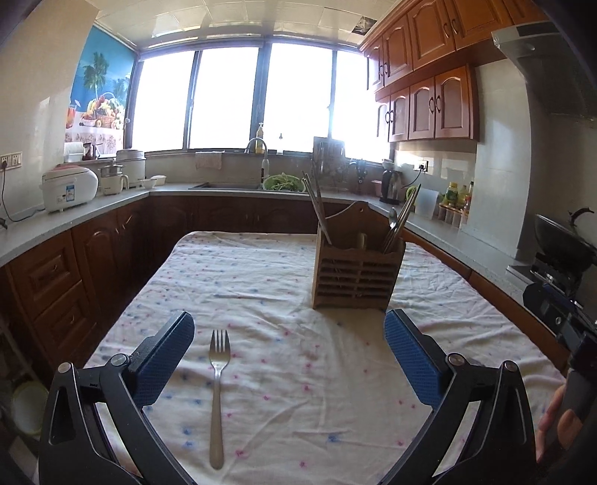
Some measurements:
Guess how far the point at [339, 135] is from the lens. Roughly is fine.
It's 1.93 metres away.
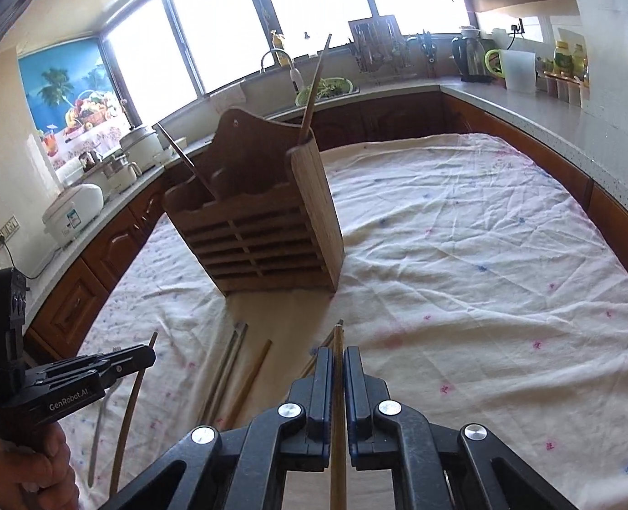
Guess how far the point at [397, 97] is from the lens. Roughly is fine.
It's 1.02 metres away.
